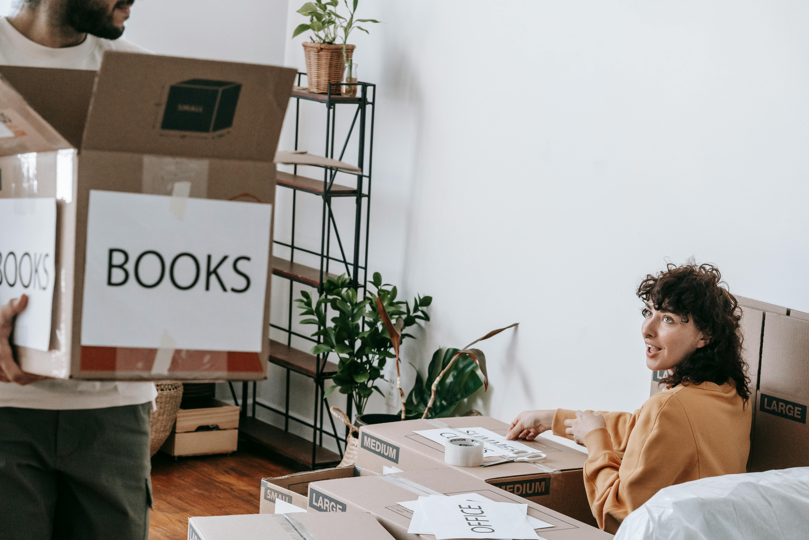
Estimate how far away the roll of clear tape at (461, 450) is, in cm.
464.5
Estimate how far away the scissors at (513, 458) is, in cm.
491.1
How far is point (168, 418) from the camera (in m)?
8.098
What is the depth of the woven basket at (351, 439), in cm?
690.0
